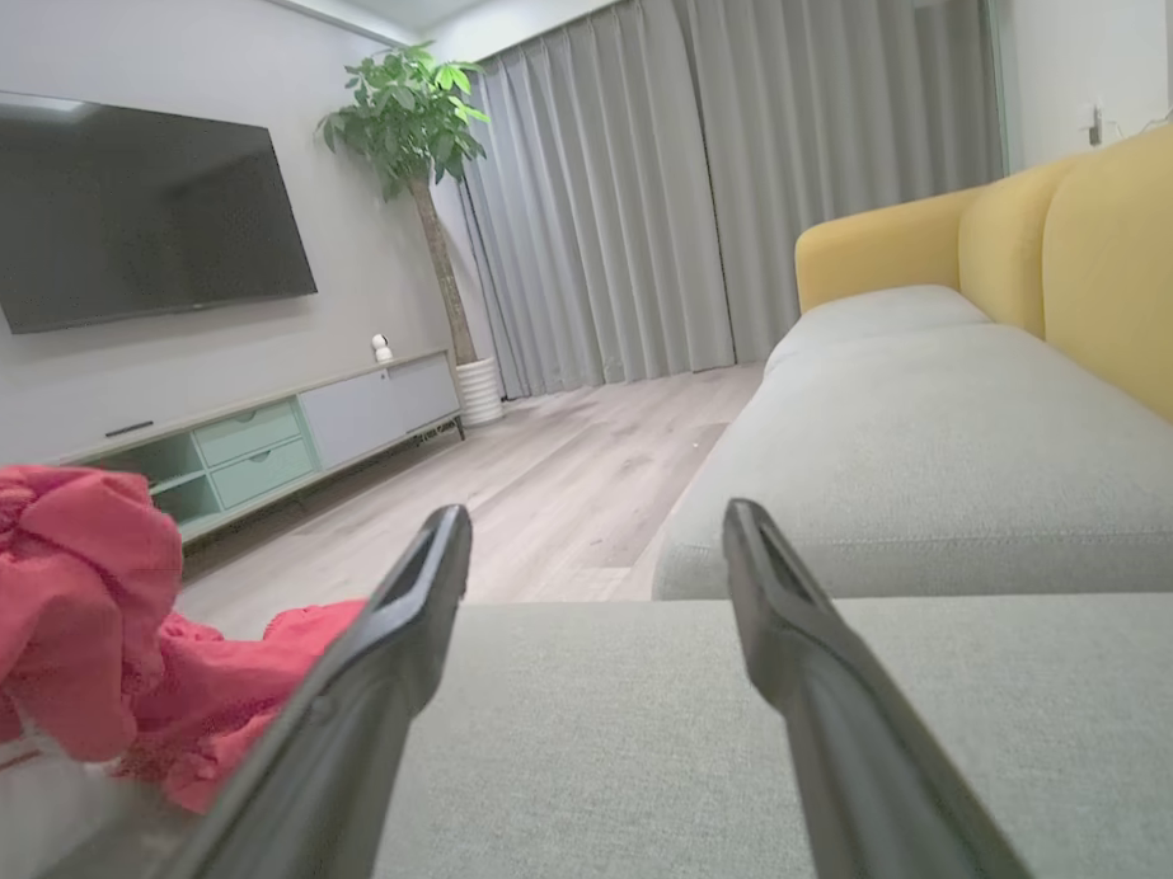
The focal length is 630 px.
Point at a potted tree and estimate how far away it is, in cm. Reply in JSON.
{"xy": [404, 118], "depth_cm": 316.0}
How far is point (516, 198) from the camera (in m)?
4.03
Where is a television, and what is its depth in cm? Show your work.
Pixel: (122, 197)
Edges: (107, 106), (135, 315)
Size in pixels = √((135 - 107)² + (315 - 106)²) = 211 px
True size ≈ 72.9 cm
Depth = focal length × true size / size in pixels = 630 × 72.9 / 211 = 217.7 cm
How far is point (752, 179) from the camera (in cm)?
348.5
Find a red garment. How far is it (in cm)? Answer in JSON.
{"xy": [9, 614], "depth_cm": 24.9}
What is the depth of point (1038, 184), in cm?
137.2
